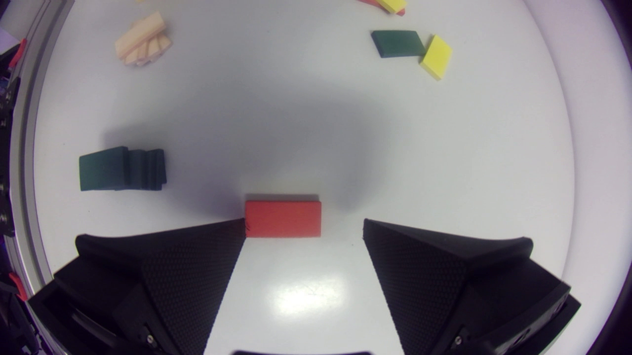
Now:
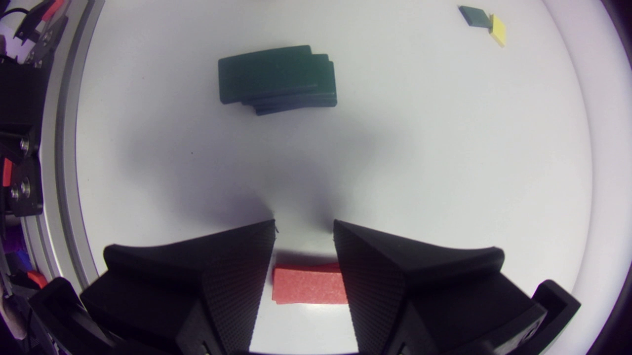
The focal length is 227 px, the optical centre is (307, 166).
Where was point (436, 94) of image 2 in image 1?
[284, 166]
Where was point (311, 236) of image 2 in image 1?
hidden
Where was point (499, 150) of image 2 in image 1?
hidden
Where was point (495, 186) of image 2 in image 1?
hidden
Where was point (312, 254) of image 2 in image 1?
hidden
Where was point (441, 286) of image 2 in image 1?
on the gripper
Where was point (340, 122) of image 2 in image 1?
[171, 201]
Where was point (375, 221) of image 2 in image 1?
hidden
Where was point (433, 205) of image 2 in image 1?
[270, 285]
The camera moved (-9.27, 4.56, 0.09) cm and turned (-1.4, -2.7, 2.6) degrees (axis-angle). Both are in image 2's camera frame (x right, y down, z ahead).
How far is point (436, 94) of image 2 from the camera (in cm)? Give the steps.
Same point in image 1: (284, 166)
Lens distortion: too large to triangulate
Estimated depth ~ 12.7 cm
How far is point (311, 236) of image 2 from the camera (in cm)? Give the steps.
Same point in image 1: hidden, so can't triangulate
Estimated depth ~ 11.8 cm
